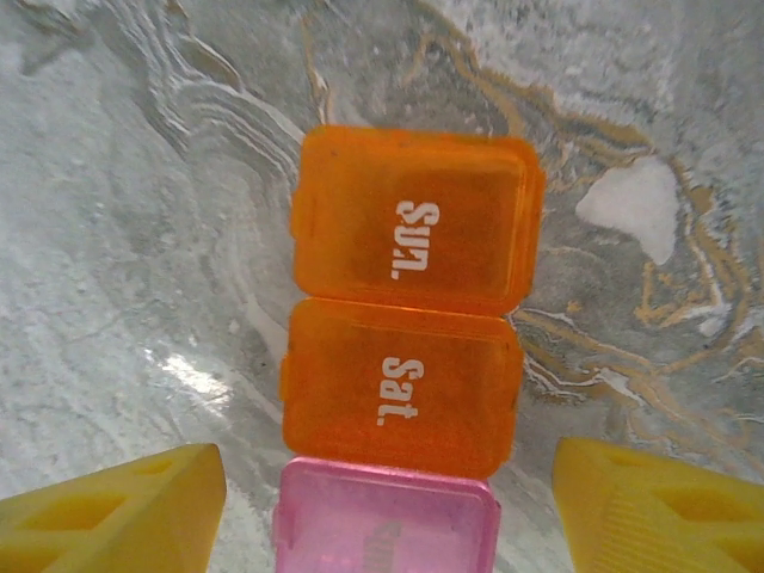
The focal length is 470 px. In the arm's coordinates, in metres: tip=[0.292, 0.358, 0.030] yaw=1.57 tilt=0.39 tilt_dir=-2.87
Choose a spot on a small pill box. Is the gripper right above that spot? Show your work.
Small pill box: at (346, 518)
Spot straight below the gripper: (388, 463)
Offset right in the image ≈ -0.008 m
Offset up in the image ≈ -0.010 m
Image right, in the arm's axes = (cos(yaw), sin(yaw)) = (cos(1.57), sin(1.57)) = (0.001, 1.000)
Image up, in the arm's axes = (-sin(yaw), cos(yaw)) = (-1.000, 0.001)
Move = offset right · image right + offset up · image up = -0.008 · (0.001, 1.000) + (-0.010) · (-1.000, 0.001) = (0.010, -0.008) m
New position = tip + move = (0.292, 0.358) + (0.010, -0.008) = (0.302, 0.350) m
Length of the move = √(0.010² + (-0.008)²) = 0.013 m
Lined up (within 0.02 m)? 0.013 < 0.02, so yes
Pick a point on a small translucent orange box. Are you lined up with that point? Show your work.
Small translucent orange box: at (418, 220)
Spot straight below the gripper: (388, 463)
Offset right in the image ≈ 0.007 m
Offset up in the image ≈ 0.047 m
Image right, in the arm's axes = (cos(yaw), sin(yaw)) = (cos(1.57), sin(1.57)) = (0.001, 1.000)
Image up, in the arm's axes = (-sin(yaw), cos(yaw)) = (-1.000, 0.001)
Move = offset right · image right + offset up · image up = 0.007 · (0.001, 1.000) + 0.047 · (-1.000, 0.001) = (-0.047, 0.007) m
New position = tip + move = (0.292, 0.358) + (-0.047, 0.007) = (0.245, 0.365) m
Length of the move = √((-0.047)² + 0.007²) = 0.048 m
Lined up (within 0.02 m)? 0.048 ≥ 0.02, so no
